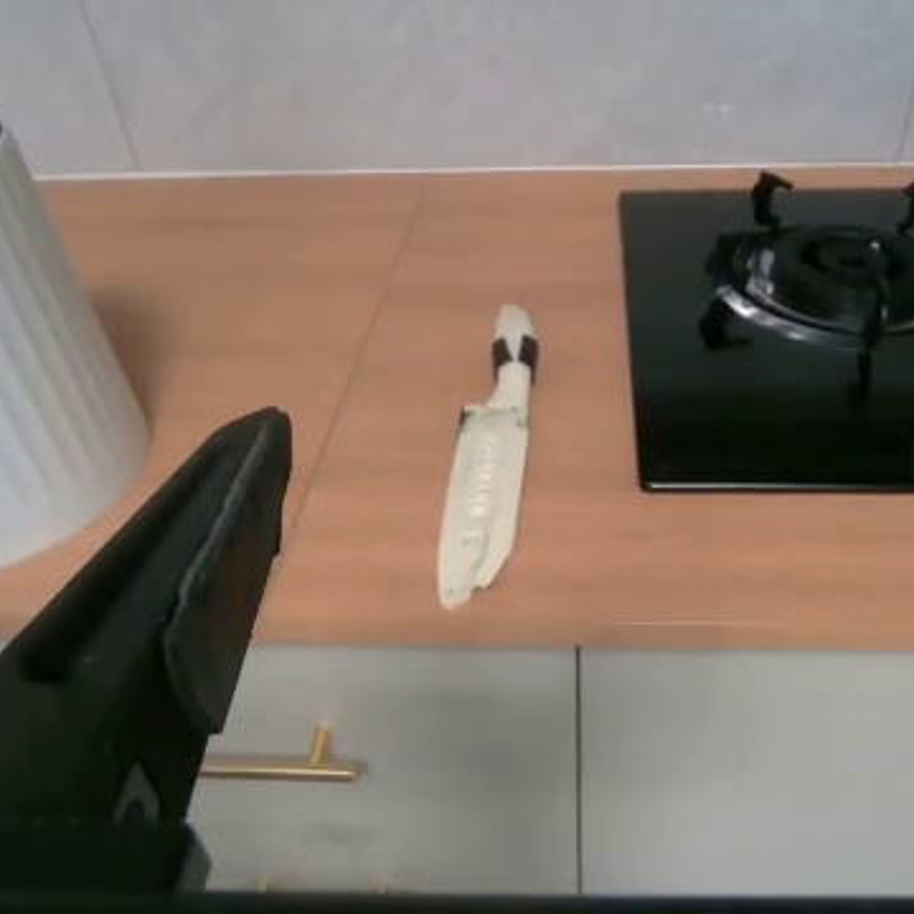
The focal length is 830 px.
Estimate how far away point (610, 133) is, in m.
0.884
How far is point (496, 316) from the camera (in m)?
0.634
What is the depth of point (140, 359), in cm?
59.9
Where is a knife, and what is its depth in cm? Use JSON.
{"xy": [486, 463], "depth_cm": 48.6}
